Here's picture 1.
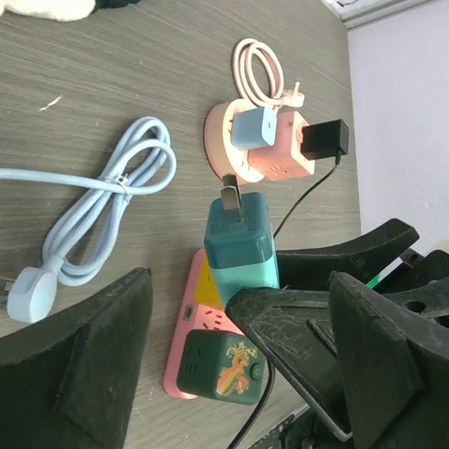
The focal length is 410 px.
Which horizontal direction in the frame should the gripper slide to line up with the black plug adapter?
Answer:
Right
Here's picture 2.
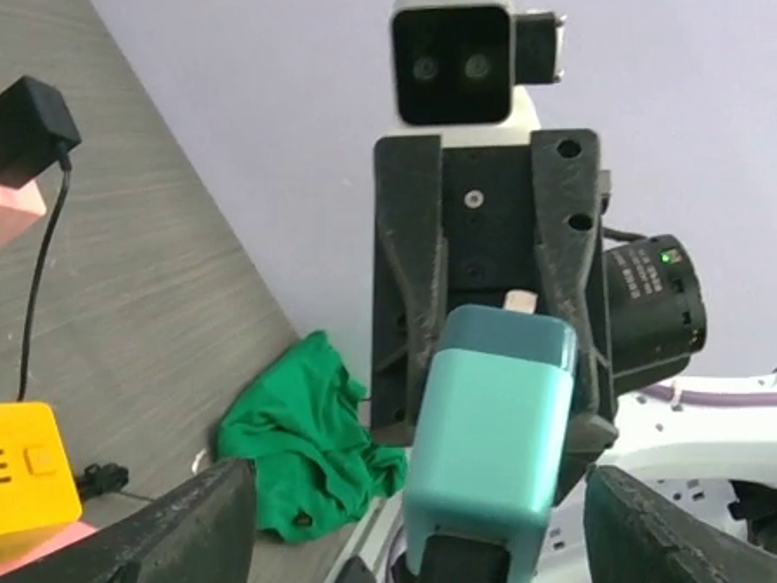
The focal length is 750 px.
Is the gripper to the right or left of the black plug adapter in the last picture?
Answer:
Right
